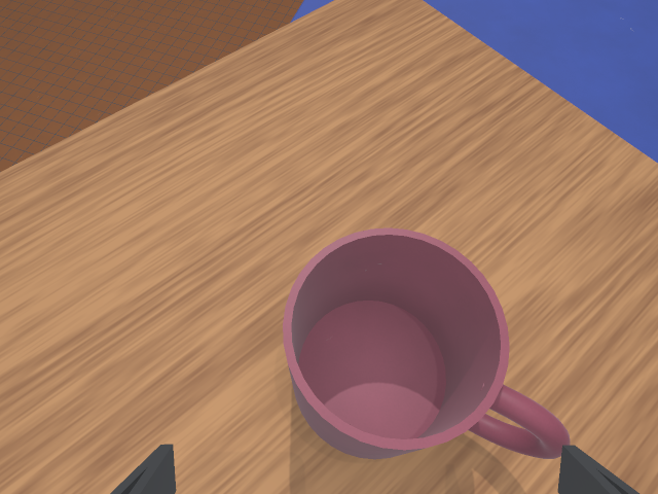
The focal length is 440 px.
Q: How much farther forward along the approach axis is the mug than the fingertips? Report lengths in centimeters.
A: 10.3 cm
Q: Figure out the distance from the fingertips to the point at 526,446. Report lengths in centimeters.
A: 8.9 cm
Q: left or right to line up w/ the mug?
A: right
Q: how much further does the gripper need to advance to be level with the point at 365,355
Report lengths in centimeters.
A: 10.1 cm
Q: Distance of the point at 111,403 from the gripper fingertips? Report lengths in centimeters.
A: 14.7 cm
